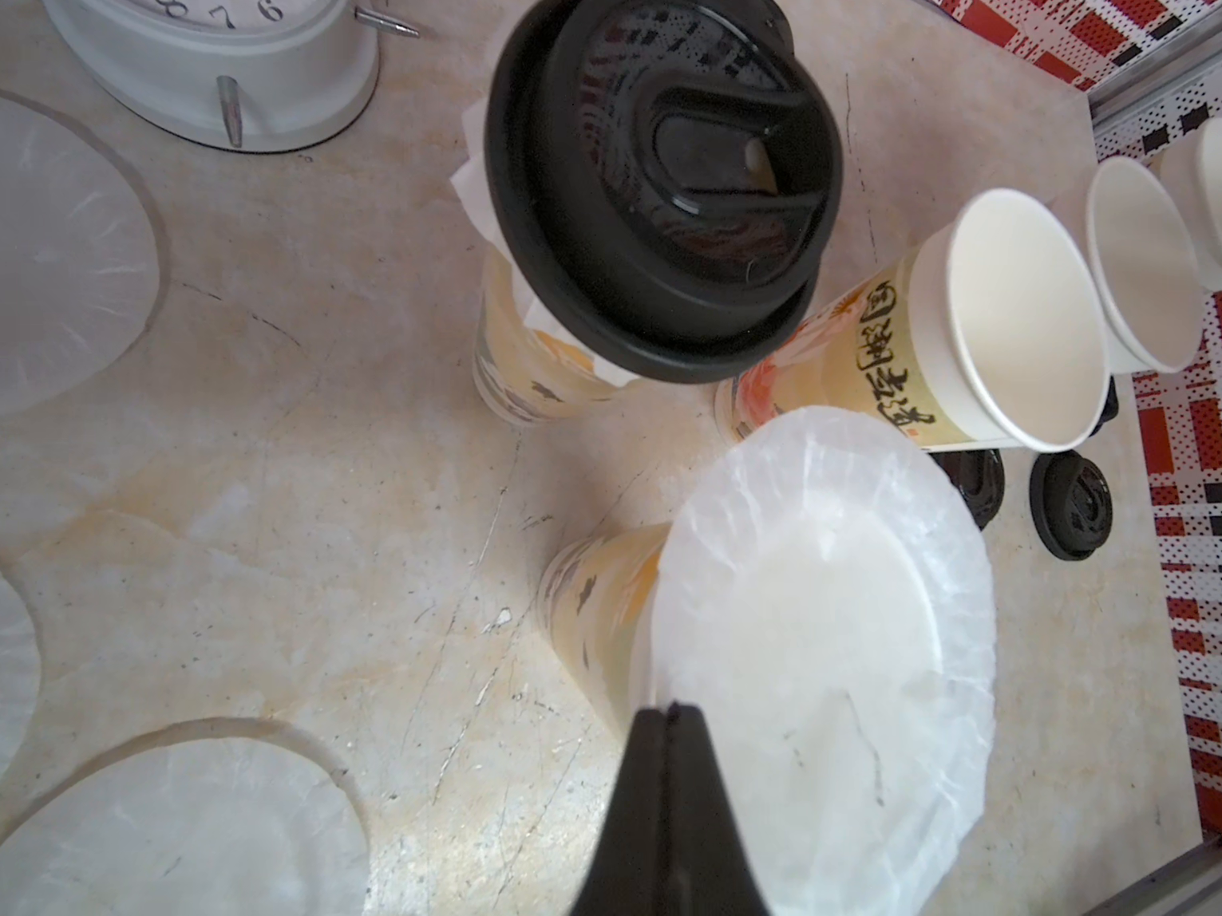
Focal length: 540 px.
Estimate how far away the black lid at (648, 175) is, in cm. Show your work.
Real span: about 8.0 cm
Edge pixels: (479, 159), (841, 195)
Span in pixels = sqrt((841 - 479)^2 + (195 - 159)^2) = 364 px
Distance = focal length * real span / span in pixels = 540 * 8.0 / 364 = 11.9 cm
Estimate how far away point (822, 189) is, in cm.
12.6
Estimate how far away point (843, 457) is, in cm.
11.7
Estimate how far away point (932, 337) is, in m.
0.176
